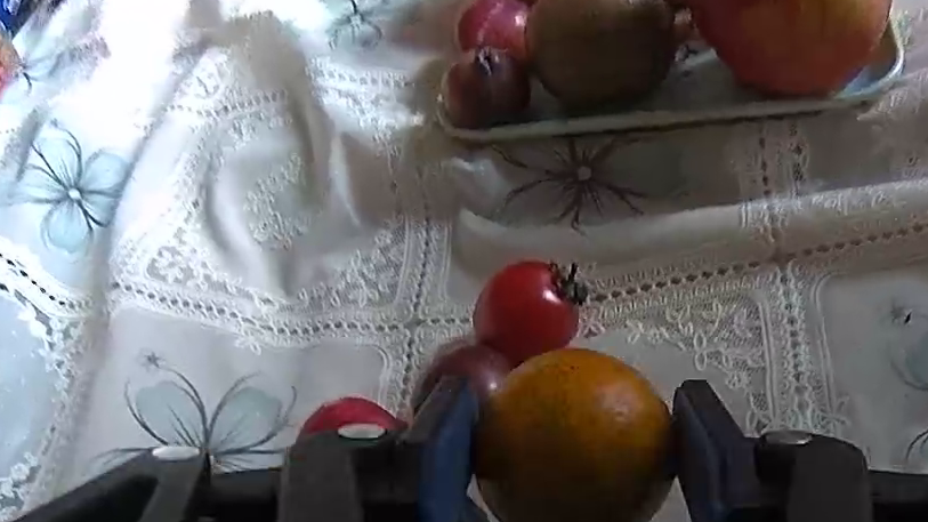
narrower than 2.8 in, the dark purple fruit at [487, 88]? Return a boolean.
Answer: true
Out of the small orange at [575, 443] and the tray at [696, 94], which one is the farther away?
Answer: the tray
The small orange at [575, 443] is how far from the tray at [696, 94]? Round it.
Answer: 0.23 m
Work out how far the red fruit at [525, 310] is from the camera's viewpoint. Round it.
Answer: 0.27 m
